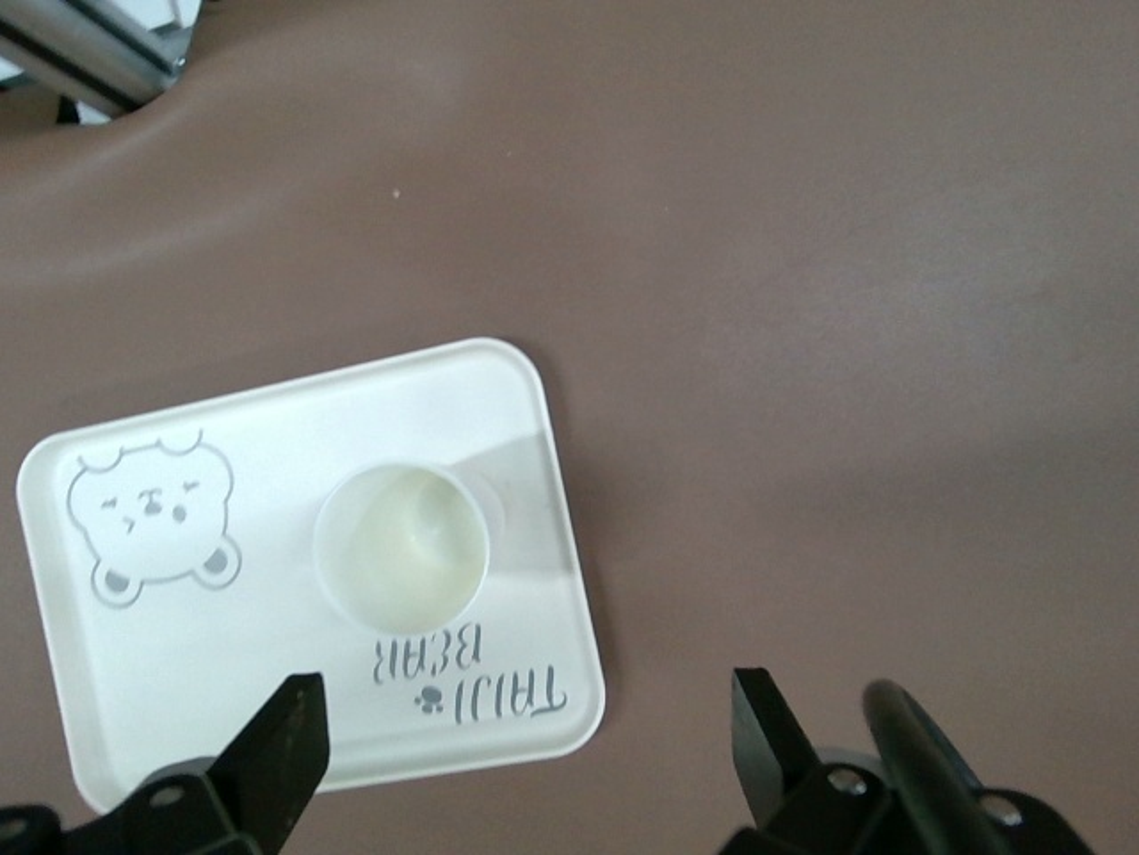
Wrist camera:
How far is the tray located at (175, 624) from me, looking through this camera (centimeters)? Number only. 39.0
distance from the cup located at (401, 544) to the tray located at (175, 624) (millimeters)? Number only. 144
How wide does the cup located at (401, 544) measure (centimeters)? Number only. 8.7
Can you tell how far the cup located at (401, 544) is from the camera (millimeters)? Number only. 372
